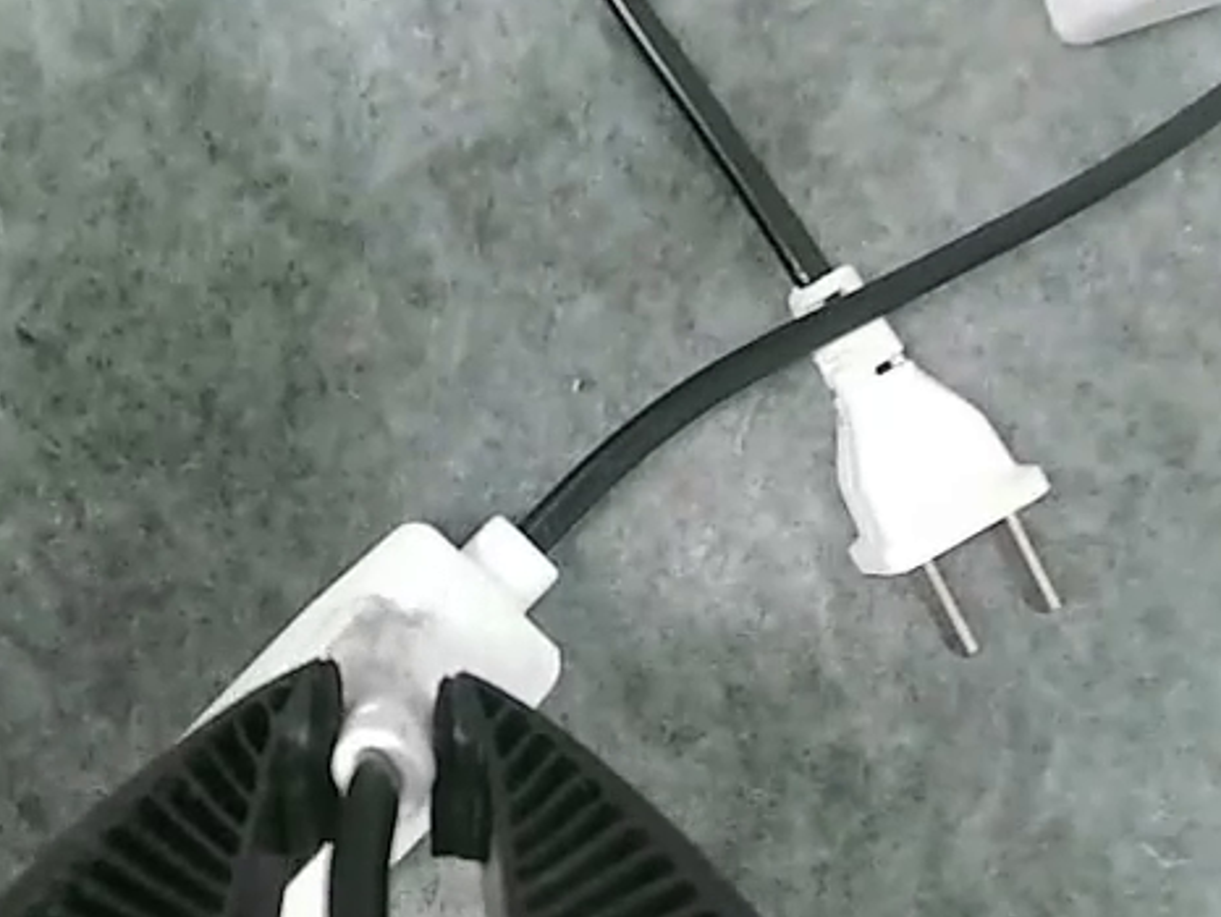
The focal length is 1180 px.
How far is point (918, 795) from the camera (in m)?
0.164
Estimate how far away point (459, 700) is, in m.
0.123
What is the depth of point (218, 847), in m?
0.100
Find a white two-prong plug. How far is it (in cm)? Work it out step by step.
Position in the image: (928, 478)
Edges: (858, 564), (990, 425)
Size in pixels = sqrt((990 - 858)^2 + (564 - 425)^2) = 192 px
True size ≈ 2.4 cm
Distance from the camera = focal length * true size / size in pixels = 1180 * 2.4 / 192 = 14.8 cm
